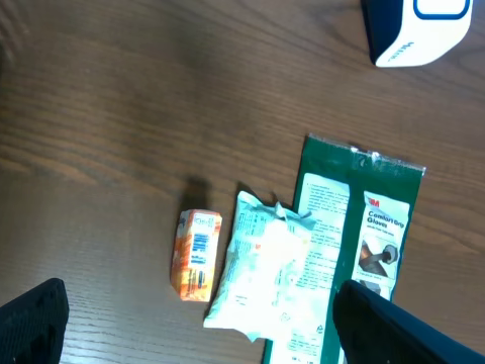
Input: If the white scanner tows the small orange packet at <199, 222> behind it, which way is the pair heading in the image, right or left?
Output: right
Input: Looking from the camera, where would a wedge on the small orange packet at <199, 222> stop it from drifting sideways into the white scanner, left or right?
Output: right
